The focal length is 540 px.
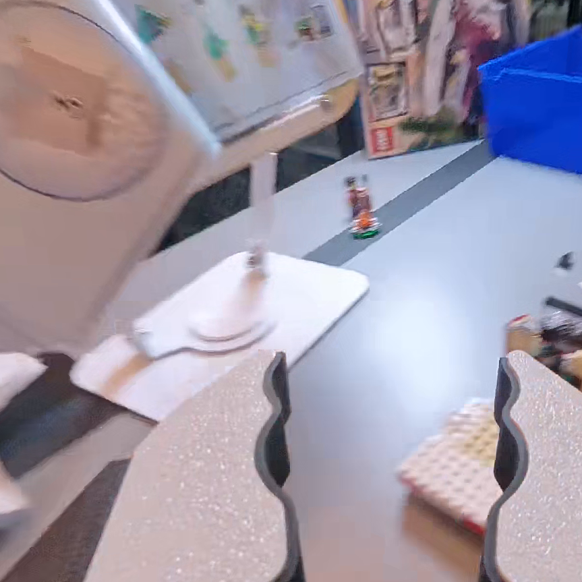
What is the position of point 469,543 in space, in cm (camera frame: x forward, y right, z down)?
(26.9, 9.7, 14.1)

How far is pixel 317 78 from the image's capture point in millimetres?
438

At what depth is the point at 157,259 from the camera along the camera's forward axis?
25.18 inches

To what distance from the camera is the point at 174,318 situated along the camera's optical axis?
0.519 metres

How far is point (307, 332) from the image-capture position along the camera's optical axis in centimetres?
46.4

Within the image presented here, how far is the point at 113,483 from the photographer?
88 mm

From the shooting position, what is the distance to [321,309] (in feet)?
1.604

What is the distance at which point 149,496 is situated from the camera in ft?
0.277

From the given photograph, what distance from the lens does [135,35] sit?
13.59 inches

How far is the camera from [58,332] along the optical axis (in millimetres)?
294
